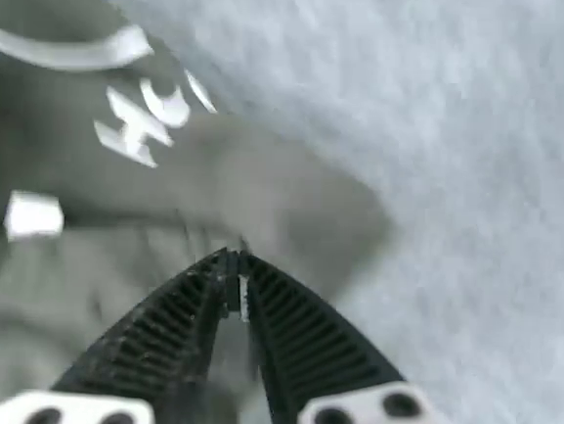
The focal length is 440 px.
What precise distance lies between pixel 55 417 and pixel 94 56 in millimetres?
126

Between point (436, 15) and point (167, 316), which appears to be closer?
point (167, 316)

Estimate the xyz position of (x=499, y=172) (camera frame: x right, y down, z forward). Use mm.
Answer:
(94, -17, 196)

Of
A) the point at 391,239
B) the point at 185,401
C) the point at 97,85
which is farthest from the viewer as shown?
the point at 391,239

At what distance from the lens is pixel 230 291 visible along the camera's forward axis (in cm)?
12.2

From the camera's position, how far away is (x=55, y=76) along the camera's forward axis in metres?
0.153

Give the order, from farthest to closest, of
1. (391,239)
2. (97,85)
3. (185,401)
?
(391,239)
(97,85)
(185,401)

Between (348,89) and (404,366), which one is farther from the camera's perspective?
(404,366)

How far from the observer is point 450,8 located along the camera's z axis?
173 millimetres

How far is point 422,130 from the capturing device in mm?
185

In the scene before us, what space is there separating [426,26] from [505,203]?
85 millimetres

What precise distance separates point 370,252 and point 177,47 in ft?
0.383

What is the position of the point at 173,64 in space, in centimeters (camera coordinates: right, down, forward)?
(-4.0, -5.4, 16.2)

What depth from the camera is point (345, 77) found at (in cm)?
17.3

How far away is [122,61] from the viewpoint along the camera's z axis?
16.1cm

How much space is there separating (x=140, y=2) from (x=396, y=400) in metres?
0.147

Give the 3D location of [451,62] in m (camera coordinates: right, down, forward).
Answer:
(0.067, -0.060, 0.179)

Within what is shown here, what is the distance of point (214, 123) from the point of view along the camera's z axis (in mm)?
172

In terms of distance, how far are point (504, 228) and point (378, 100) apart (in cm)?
8.6

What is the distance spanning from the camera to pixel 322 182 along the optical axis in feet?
0.608

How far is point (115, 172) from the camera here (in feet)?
0.549

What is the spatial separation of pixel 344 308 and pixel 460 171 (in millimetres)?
80

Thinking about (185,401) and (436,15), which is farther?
(436,15)
